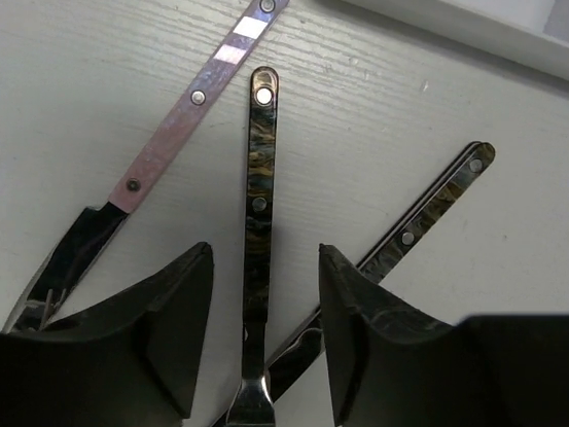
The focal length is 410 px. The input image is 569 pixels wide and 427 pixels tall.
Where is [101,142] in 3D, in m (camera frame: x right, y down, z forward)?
(-0.078, -0.030, 0.171)

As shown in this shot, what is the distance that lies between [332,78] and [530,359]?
0.529ft

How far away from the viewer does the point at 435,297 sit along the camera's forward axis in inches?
8.37

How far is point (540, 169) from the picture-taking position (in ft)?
0.662

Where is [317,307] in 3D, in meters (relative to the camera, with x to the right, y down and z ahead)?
(0.017, 0.047, 0.204)

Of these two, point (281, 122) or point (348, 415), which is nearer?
point (348, 415)

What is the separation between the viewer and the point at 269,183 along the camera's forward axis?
0.178 meters

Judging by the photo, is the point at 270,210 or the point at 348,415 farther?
the point at 270,210

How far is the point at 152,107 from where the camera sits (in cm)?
17.0

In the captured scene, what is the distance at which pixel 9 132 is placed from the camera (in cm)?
16.5

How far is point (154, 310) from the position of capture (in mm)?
86

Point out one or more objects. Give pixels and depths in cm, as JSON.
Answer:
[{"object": "dark patterned fork", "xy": [260, 173], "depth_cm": 17.6}, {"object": "pink-handled knife", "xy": [192, 116], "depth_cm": 16.9}]

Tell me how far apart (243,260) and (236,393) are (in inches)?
2.64

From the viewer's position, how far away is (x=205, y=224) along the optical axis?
18.6cm

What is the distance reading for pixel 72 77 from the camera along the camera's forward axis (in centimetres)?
16.3

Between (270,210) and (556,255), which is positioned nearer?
(270,210)

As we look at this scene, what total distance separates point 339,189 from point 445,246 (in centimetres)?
6.4

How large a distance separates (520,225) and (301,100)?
131mm
